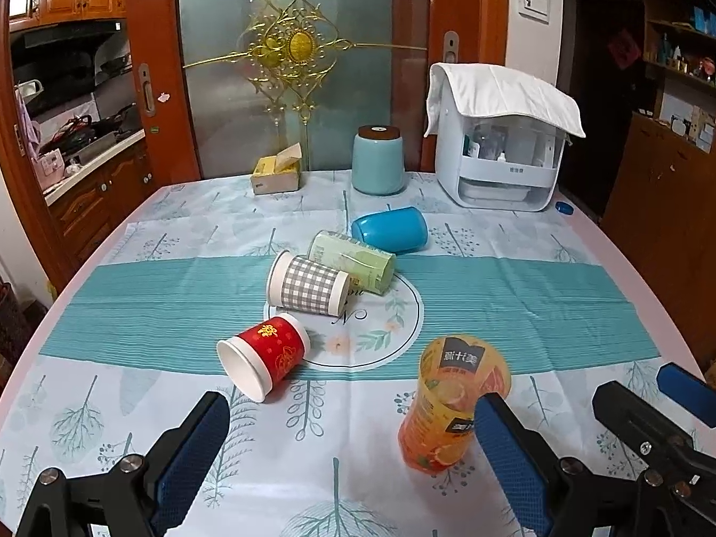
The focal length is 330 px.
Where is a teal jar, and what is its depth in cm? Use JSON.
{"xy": [377, 146], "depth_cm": 59.0}
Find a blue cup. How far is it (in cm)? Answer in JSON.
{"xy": [398, 230], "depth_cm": 47.3}
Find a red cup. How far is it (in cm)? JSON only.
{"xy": [256, 358], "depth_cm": 29.0}
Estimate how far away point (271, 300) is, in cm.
38.7
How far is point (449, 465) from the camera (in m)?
0.249
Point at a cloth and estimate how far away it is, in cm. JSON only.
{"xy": [484, 91], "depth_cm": 45.0}
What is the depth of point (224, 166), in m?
0.792
